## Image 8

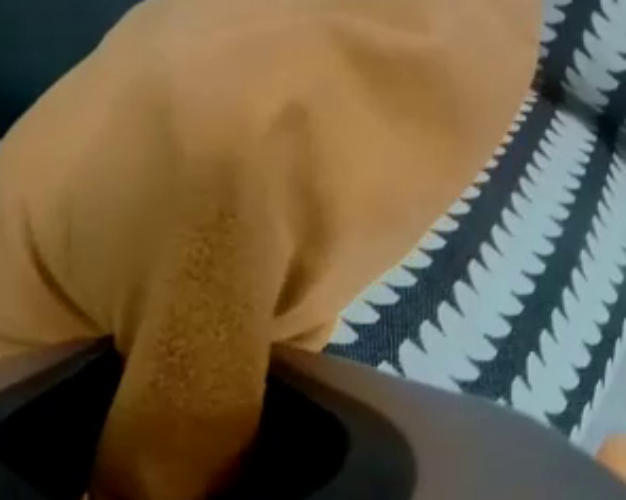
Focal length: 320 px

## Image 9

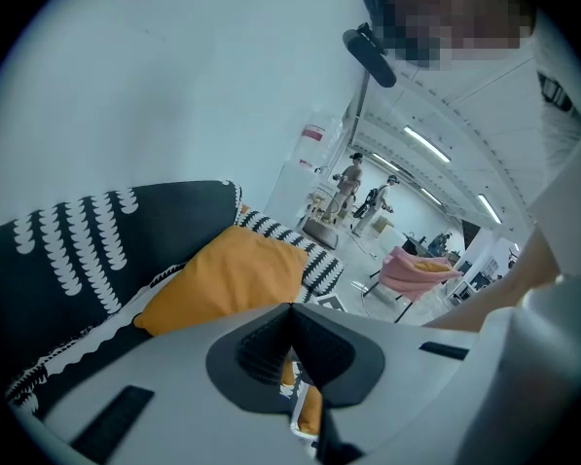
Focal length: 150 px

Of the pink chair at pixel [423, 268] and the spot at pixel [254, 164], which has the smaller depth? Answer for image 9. the spot at pixel [254, 164]
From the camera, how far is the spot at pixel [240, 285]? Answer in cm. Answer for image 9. 37.9 cm
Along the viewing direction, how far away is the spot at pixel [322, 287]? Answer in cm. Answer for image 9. 65.1 cm
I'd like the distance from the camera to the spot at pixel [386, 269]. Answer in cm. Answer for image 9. 139.1 cm
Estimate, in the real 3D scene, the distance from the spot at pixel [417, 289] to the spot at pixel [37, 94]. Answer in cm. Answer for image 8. 43.2 cm
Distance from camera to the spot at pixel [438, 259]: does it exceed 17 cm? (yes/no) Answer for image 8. yes
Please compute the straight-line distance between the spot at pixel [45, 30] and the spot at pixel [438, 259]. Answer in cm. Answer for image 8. 45.1 cm
